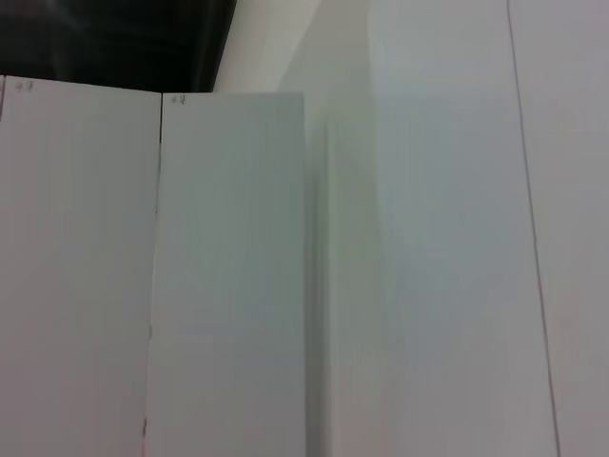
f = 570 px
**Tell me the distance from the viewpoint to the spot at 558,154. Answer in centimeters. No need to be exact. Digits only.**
57

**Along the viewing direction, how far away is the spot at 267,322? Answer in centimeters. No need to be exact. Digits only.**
131

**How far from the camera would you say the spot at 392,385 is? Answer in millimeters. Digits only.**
892

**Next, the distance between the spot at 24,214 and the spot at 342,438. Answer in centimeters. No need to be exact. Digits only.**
87

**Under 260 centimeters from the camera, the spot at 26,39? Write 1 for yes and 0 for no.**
0

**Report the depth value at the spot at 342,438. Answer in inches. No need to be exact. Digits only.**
43

